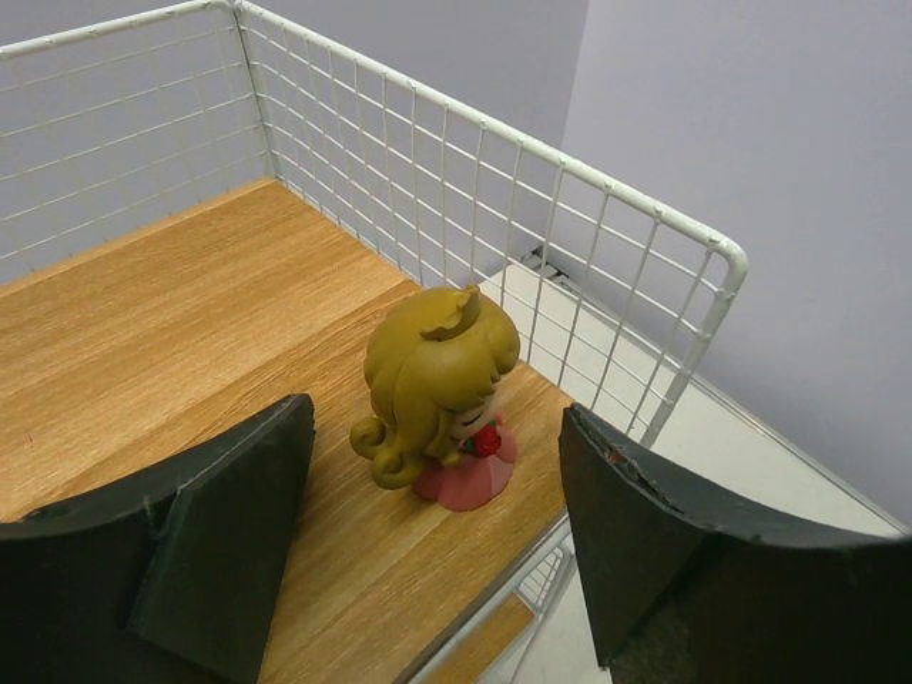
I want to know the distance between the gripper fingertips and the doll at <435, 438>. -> The doll at <435, 438> is 2.8 cm away.
